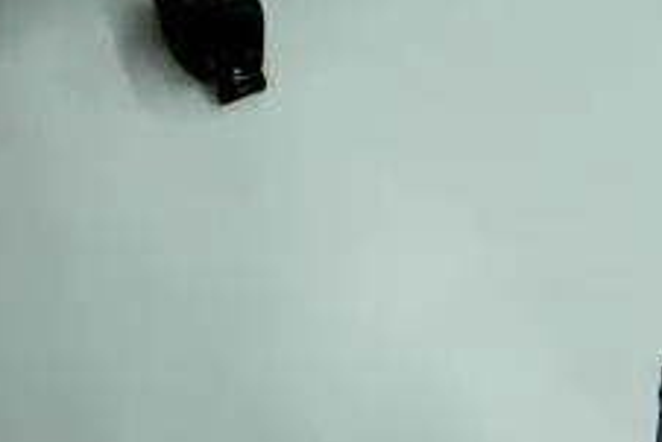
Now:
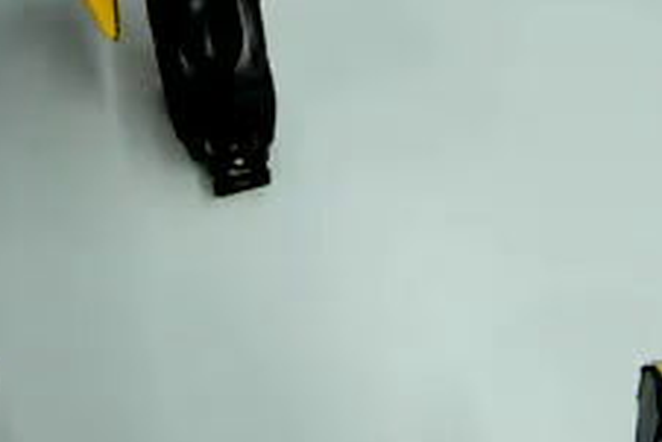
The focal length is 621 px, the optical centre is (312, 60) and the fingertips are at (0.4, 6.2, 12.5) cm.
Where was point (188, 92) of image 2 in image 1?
[186, 16]
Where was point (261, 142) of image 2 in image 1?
[254, 55]
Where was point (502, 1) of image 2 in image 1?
out of view
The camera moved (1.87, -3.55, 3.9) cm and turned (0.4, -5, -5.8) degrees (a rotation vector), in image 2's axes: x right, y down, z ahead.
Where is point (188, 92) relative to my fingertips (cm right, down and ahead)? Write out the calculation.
Match in image 1: (186, 16)
Lens distortion: small
Corrected for the turn = (186, 16) rotated by (-0.4, 5, 5.8) degrees = (246, 11)
Shift in y = 11 − 92 = -81 px
Pixels from centre = 11 − 60 = -49 px
Depth = (focal length × move down − pixels from centre × move ahead) / shift = (621 × (-3.55) − (-49) × 3.9) / (-81) = (-2204.55 − (-191.1)) / (-81) = -2013.45 / (-81) = 24.9 cm
Right of the camera = (x − centre x) × depth / focal length = (188 − 312) × 24.9 / 621 = -5.0 cm
Down from the camera = (y − centre y) × depth / focal length = (92 − 60) × 24.9 / 621 = 1.3 cm
Offset = (right, down, depth) − fingertips = (-5.0, 1.3, 24.9) − (0.4, 6.2, 12.5) = (-5.4, -4.9, 12.4) cm
Would closing now pinch that exact spot? no
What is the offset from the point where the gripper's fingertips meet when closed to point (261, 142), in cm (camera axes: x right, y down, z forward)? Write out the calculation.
Match in image 1: (254, 55)
Lens distortion: small
Corrected for the turn = (254, 55) rotated by (-0.4, 5, 5.8) degrees = (309, 56)
Shift in y = 56 − 142 = -86 px
Pixels from centre = 56 − 60 = -4 px
Depth = (focal length × move down − pixels from centre × move ahead) / shift = (621 × (-3.55) − (-4) × 3.9) / (-86) = (-2204.55 − (-15.6)) / (-86) = -2188.95 / (-86) = 25.5 cm
Right of the camera = (x − centre x) × depth / focal length = (261 − 312) × 25.5 / 621 = -2.1 cm
Down from the camera = (y − centre y) × depth / focal length = (142 − 60) × 25.5 / 621 = 3.4 cm
Offset = (right, down, depth) − fingertips = (-2.1, 3.4, 25.5) − (0.4, 6.2, 12.5) = (-2.5, -2.8, 13.0) cm
Would closing now pinch that exact spot? no
